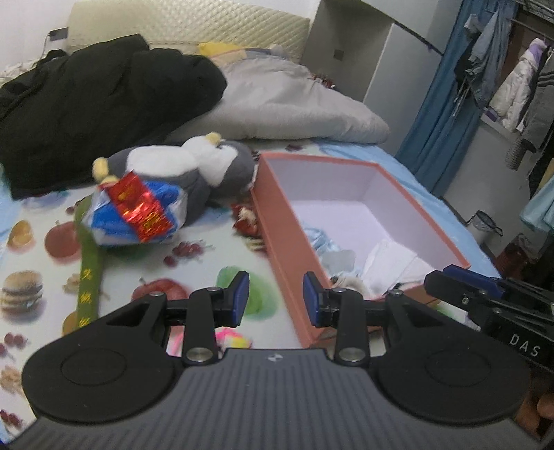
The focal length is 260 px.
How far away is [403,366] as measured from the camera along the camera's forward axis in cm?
5.1

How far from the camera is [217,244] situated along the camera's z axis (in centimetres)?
44.1

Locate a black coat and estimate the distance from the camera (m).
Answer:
(97, 104), 0.432 m

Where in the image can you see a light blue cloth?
(320, 239)

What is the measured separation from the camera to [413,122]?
2.134 meters

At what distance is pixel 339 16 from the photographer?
1.610m

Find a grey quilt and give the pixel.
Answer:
[284,100]

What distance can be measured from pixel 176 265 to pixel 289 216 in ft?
0.634

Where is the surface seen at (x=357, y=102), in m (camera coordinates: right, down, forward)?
(0.393, -0.559, 1.135)

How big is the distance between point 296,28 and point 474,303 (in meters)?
2.102

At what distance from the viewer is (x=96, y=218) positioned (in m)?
0.289

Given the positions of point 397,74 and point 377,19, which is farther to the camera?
point 397,74

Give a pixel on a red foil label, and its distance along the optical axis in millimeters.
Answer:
(139,211), 329 millimeters

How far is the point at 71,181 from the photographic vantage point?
42.3 centimetres

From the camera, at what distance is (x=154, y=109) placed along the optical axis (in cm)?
49.1

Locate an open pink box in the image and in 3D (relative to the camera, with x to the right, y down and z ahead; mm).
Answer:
(284,242), at (12, 38, 384)

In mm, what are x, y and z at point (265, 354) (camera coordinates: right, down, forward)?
(-3, 36, 61)

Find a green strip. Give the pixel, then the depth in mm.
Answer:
(88, 270), 287 mm

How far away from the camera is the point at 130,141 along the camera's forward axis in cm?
47.2

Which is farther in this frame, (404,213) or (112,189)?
(404,213)

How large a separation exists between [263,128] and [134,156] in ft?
1.276

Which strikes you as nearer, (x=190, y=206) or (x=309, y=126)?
(x=190, y=206)

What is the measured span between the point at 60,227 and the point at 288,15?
1.982 meters
